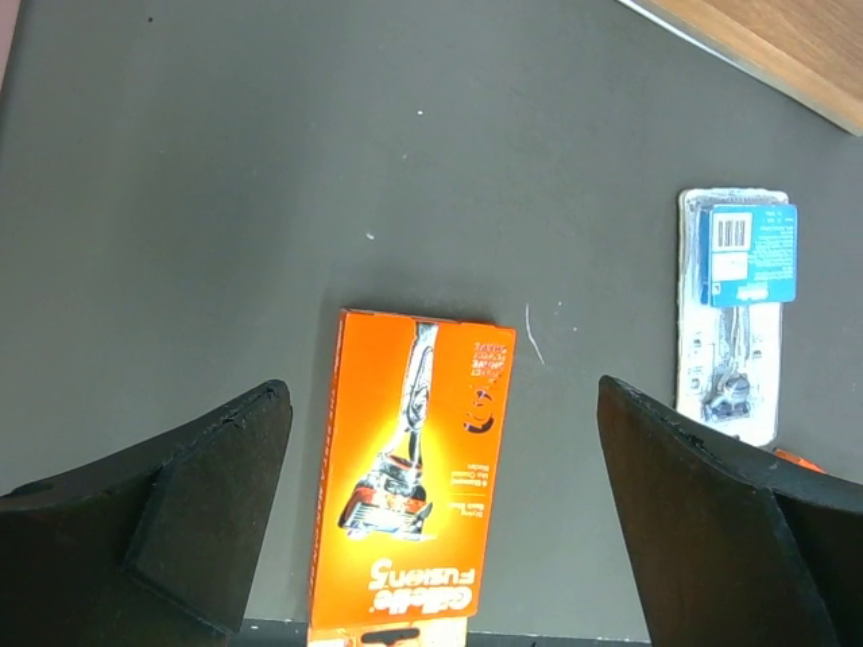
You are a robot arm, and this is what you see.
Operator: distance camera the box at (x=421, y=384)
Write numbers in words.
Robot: Twenty-nine centimetres.
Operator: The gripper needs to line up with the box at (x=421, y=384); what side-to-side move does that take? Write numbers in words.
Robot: Left: one centimetre.
